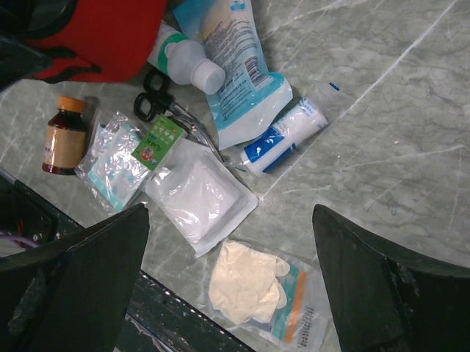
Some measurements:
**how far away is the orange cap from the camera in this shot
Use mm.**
Approx. 364 millimetres

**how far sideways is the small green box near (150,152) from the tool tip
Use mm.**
94 millimetres to the left

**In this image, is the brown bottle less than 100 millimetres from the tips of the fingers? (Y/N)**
N

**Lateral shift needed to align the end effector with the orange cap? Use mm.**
215 millimetres to the left

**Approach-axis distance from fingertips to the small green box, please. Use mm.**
Approx. 140 millimetres

